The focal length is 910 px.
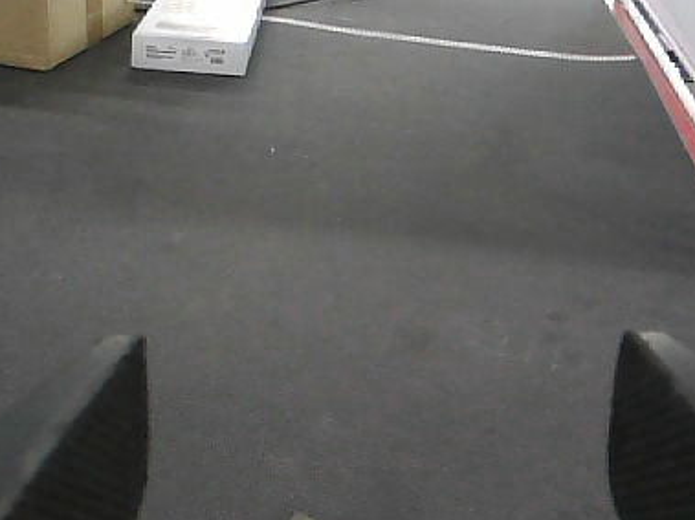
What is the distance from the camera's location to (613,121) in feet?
3.545

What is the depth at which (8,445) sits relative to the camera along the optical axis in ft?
0.298

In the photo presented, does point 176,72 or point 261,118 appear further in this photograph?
point 176,72

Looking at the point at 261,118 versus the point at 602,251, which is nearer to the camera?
the point at 602,251

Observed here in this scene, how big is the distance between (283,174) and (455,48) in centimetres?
52.6

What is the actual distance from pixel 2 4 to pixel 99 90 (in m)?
0.146

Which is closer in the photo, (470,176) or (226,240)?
(226,240)

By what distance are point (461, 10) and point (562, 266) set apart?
2.773 ft

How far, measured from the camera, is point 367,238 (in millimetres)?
775

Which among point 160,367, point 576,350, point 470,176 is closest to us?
point 160,367

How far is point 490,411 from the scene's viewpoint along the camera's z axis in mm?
589

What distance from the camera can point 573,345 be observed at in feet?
2.168

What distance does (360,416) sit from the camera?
0.577 metres

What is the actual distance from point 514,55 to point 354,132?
41.2 centimetres

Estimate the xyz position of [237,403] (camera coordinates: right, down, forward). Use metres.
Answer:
(-0.068, 0.088, 0.578)

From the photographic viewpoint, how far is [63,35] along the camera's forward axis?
1.071 meters

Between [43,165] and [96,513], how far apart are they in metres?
0.791

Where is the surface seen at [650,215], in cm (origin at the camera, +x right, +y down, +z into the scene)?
(28.9, -4.3, 86.1)

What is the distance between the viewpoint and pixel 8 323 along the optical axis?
633 mm

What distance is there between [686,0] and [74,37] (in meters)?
0.880

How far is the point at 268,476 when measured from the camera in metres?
0.526

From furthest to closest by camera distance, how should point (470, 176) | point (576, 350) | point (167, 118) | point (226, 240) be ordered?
1. point (167, 118)
2. point (470, 176)
3. point (226, 240)
4. point (576, 350)

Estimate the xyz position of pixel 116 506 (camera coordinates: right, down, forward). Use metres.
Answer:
(-0.027, 0.028, 0.111)
